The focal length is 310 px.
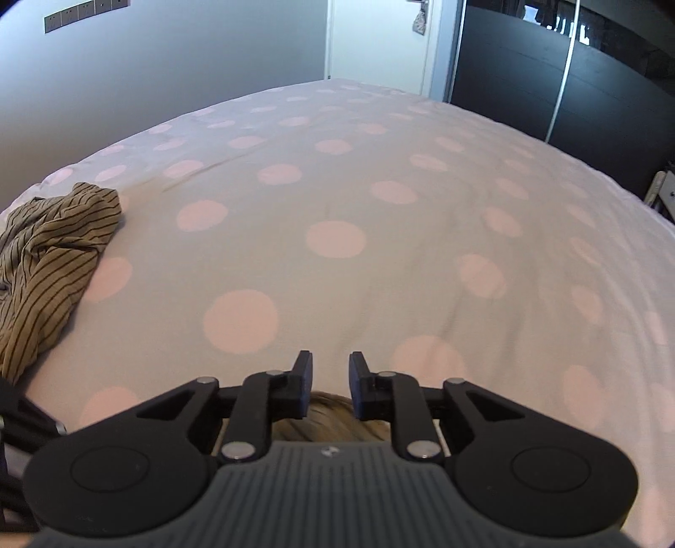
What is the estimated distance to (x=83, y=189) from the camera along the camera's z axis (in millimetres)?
340

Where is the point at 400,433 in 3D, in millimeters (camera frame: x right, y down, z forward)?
(15, 32, 61)

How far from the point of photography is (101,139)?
109.6 centimetres

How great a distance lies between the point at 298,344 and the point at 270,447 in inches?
8.13

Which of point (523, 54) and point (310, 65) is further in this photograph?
point (310, 65)

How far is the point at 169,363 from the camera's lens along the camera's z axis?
0.241 m

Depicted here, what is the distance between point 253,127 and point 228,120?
0.114 metres

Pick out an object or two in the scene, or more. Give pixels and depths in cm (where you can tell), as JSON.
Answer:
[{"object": "white door", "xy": [371, 42], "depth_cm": 169.8}, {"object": "bedspread", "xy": [379, 210], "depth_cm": 41.7}, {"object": "dark wardrobe", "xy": [548, 84], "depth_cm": 121.7}, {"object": "shirt", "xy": [46, 252]}]

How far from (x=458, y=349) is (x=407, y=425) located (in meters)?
0.233

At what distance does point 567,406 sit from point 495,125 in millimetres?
930

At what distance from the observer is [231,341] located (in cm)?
26.4

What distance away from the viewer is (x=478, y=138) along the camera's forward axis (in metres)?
0.703

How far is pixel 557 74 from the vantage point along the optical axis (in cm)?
114.4

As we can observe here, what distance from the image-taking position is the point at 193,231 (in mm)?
367

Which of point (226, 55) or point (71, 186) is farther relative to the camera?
point (226, 55)

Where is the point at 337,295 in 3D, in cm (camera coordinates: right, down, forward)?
(0.6, 1.3, 30.7)

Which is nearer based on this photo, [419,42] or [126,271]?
[126,271]

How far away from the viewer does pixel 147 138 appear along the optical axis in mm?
640
